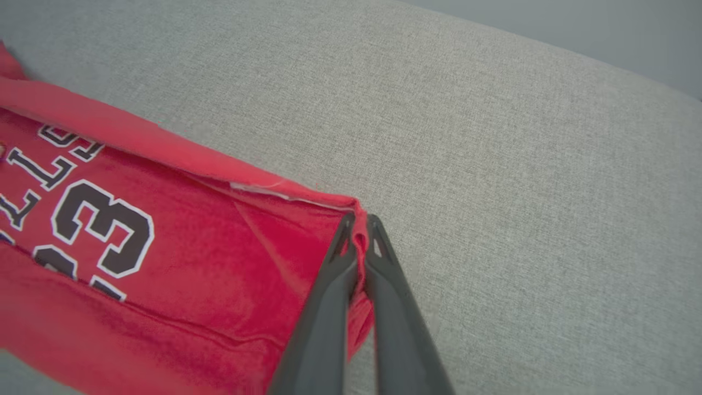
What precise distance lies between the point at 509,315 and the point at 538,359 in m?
0.03

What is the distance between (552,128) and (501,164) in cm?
6.0

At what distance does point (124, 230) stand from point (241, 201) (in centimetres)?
7.9

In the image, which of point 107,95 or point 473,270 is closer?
point 473,270

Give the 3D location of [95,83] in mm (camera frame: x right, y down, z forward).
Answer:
(-217, -98, 221)

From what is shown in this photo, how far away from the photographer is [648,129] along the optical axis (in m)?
0.22

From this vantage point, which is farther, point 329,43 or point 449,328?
point 329,43

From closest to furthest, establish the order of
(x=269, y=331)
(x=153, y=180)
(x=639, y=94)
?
(x=269, y=331) < (x=153, y=180) < (x=639, y=94)

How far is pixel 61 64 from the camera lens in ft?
0.76

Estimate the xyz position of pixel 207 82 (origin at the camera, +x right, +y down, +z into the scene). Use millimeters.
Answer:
(-117, -95, 219)

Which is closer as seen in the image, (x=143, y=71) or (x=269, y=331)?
(x=269, y=331)

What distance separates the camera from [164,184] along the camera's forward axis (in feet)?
0.60

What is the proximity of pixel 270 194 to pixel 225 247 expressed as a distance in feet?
0.14

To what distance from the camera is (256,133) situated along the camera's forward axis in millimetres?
201

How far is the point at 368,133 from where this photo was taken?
20.2 centimetres

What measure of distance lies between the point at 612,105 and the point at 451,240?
0.664ft

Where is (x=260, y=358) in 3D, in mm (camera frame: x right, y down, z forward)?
(-48, 87, 145)

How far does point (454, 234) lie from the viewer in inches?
6.90

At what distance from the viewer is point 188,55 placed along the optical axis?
0.23 m

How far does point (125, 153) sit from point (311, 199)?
14.6 cm

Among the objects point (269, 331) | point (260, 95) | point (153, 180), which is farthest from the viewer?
point (260, 95)

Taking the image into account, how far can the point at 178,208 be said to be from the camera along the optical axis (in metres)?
0.18

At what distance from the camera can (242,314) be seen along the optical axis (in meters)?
0.15
